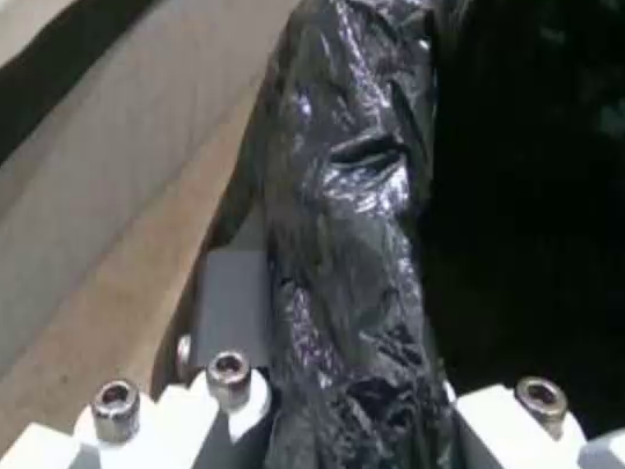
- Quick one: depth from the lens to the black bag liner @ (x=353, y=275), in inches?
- Approximately 3.9in.
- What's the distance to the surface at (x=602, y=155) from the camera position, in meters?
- Estimated at 0.206m.
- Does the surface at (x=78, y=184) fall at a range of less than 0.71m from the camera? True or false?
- true
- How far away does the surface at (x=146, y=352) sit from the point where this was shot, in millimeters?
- The camera is 530mm from the surface at (x=146, y=352).
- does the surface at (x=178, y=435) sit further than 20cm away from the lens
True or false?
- false
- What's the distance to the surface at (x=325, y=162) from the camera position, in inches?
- Around 4.4in.
